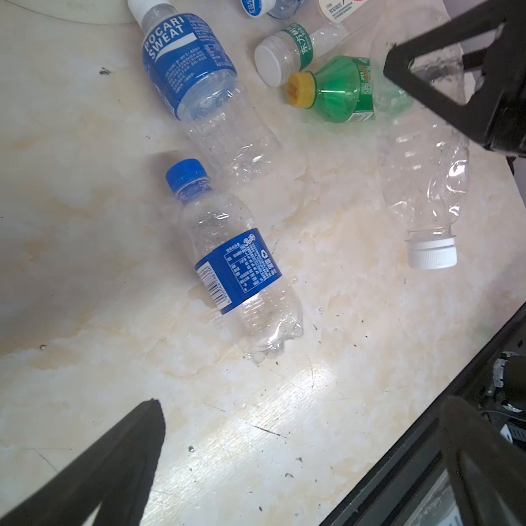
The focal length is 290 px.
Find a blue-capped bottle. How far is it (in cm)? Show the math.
Pixel: (225, 246)
Endpoints: (198, 274), (262, 239)
Size in pixels = √((262 − 198)² + (274 − 239)²) = 73 px
Real size ≈ 5.4 cm
Distance from the camera = focal length × real size / size in pixels = 290 × 5.4 / 73 = 21.5 cm
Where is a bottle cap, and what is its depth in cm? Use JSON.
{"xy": [301, 80], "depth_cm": 28.6}
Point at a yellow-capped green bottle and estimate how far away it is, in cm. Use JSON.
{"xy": [333, 91], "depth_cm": 30.0}
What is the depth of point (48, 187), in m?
0.215
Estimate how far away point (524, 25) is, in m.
0.133
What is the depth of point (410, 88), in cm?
17.9
